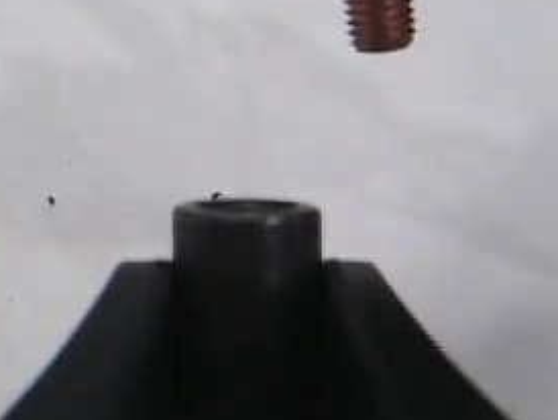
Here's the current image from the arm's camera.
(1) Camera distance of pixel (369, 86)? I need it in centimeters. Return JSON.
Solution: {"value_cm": 47.2}
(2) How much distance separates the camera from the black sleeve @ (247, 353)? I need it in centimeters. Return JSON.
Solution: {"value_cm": 10.6}
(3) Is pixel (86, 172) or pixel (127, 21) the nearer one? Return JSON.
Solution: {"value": "pixel (86, 172)"}
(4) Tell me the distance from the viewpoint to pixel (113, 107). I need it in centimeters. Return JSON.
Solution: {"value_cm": 37.5}
